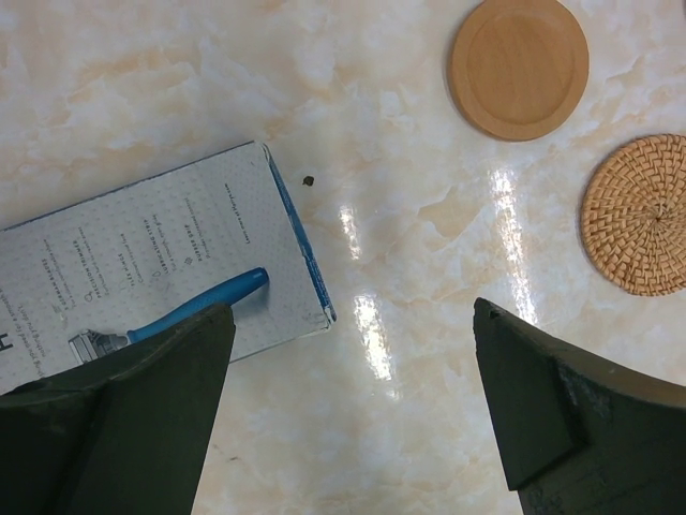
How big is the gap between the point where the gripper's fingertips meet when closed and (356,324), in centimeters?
13.0

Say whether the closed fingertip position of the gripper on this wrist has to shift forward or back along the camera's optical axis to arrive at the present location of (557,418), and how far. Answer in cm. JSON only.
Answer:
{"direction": "back", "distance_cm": 6.4}

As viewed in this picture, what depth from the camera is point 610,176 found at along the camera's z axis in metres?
0.274

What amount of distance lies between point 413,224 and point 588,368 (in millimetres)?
193

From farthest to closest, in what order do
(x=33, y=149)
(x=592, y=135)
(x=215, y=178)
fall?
(x=592, y=135) > (x=33, y=149) > (x=215, y=178)

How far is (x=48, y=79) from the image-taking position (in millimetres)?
246

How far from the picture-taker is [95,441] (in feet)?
0.237

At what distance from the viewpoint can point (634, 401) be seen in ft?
0.204

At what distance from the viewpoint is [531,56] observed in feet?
0.852

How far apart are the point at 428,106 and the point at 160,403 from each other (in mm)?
232

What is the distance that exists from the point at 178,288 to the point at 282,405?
0.351ft

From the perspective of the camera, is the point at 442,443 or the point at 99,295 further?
the point at 442,443

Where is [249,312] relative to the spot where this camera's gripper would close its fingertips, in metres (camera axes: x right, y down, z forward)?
(-0.057, 0.012, 0.088)

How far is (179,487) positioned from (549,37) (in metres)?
0.301

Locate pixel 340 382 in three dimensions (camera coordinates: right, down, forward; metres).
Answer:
(-0.006, 0.083, 0.281)

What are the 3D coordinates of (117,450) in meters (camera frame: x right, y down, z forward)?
(-0.044, 0.036, 0.079)

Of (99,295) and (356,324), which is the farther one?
(356,324)

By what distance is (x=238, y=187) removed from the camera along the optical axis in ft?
0.751

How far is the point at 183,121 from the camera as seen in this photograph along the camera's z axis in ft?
0.834

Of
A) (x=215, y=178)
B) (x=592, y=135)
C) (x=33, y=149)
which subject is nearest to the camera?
(x=215, y=178)

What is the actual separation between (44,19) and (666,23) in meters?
0.384

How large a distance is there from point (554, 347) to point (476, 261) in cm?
18.5

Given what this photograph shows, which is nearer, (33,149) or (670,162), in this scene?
(33,149)

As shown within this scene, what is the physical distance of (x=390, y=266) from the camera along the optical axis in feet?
0.899

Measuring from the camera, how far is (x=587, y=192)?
275mm

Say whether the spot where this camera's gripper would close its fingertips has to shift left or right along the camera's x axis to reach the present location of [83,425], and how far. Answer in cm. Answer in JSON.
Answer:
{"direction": "left", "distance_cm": 4.5}

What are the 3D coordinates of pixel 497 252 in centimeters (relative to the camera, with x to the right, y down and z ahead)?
(9.9, -0.4, 27.8)
